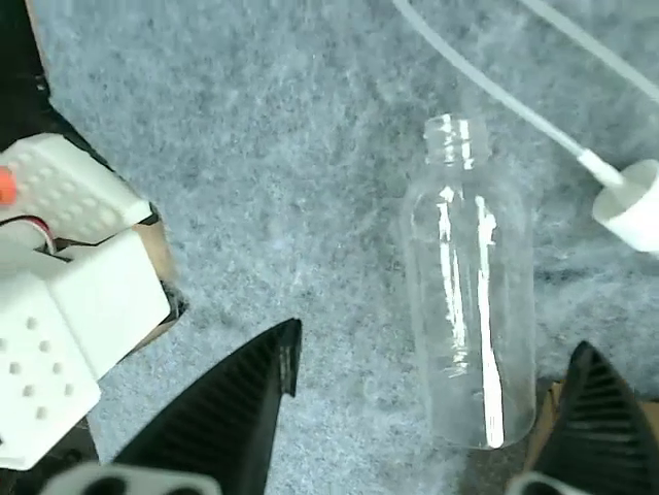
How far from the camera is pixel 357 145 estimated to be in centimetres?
17.0

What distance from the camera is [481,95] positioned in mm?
152

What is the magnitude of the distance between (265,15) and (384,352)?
142 millimetres

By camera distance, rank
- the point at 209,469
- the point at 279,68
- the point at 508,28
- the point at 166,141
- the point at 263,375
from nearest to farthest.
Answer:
1. the point at 209,469
2. the point at 263,375
3. the point at 508,28
4. the point at 279,68
5. the point at 166,141

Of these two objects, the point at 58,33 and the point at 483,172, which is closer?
the point at 483,172

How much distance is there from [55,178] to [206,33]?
92 millimetres

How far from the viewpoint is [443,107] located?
15.7 centimetres

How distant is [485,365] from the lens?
193 mm

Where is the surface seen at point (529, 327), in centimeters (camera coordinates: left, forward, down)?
(-7.4, 18.2, 3.1)

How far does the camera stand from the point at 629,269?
0.535ft

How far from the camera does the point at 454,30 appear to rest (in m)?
0.146

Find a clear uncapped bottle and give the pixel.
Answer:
(469, 321)

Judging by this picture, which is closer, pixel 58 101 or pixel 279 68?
pixel 279 68

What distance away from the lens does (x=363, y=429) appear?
232 mm

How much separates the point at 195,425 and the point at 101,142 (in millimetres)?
151

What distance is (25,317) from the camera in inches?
5.70

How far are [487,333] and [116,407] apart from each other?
222 millimetres

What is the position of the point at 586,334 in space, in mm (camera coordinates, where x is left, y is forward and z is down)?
(-93, 178, 33)
